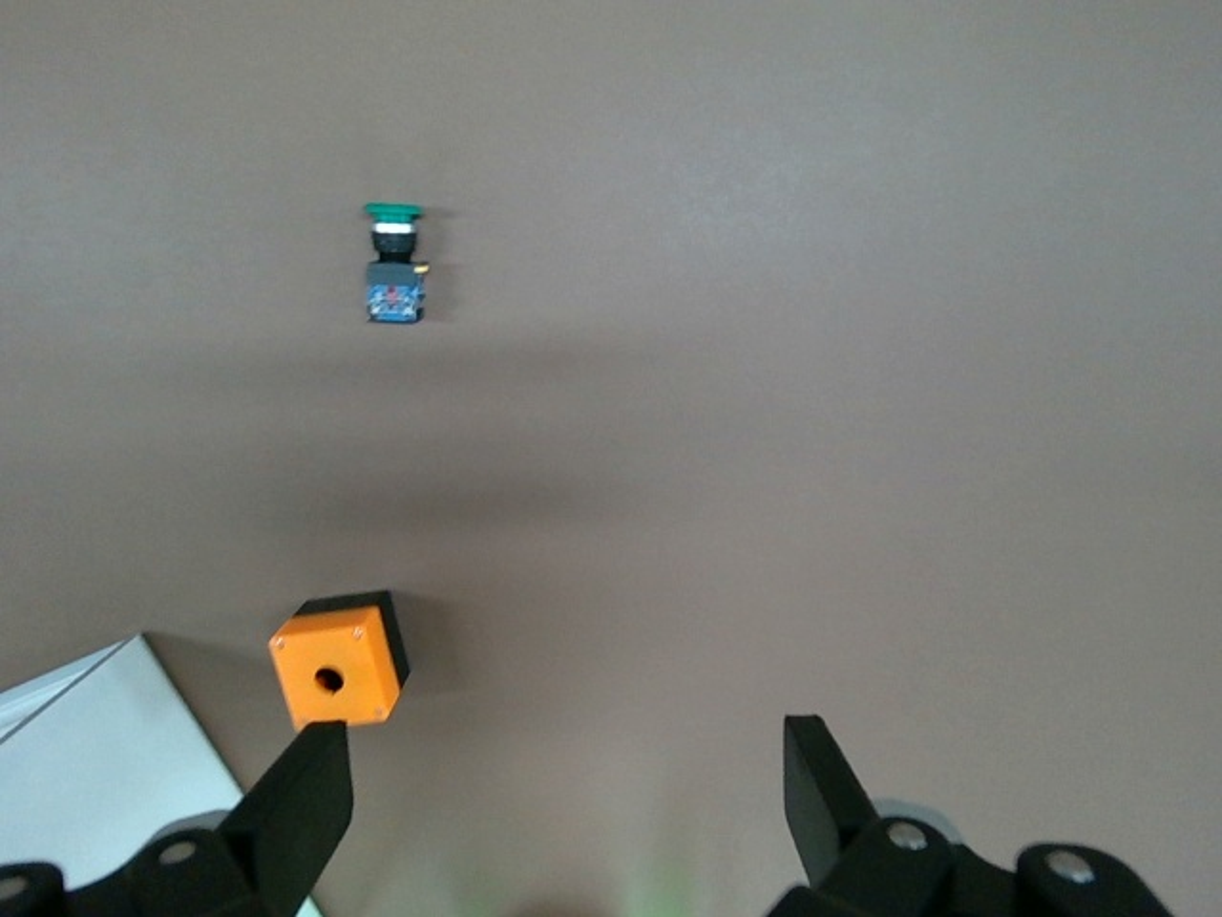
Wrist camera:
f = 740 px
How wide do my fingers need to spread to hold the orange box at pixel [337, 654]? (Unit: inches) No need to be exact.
approximately 4 in
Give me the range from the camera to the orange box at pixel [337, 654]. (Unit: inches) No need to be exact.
approximately 21 in
